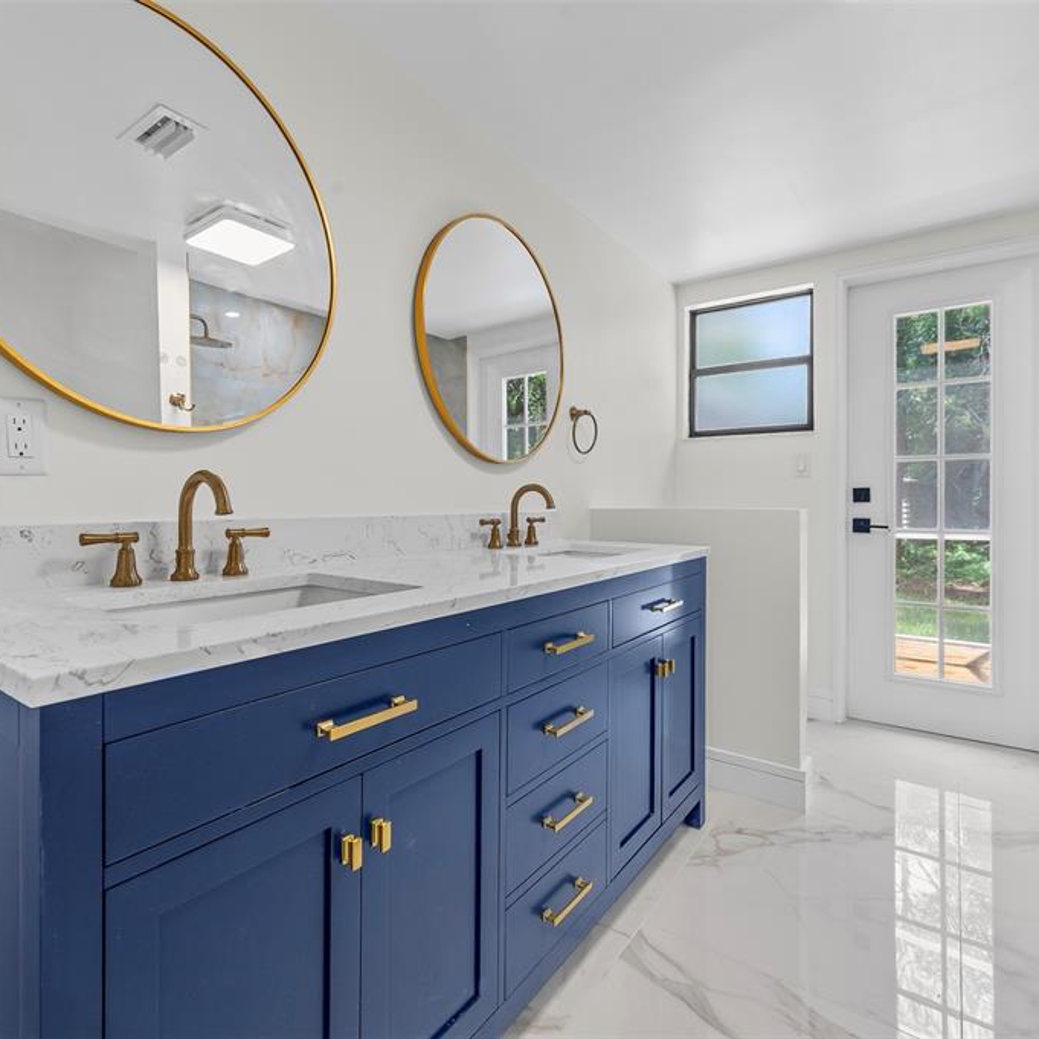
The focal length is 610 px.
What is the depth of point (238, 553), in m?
1.158
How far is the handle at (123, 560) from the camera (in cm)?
101.0
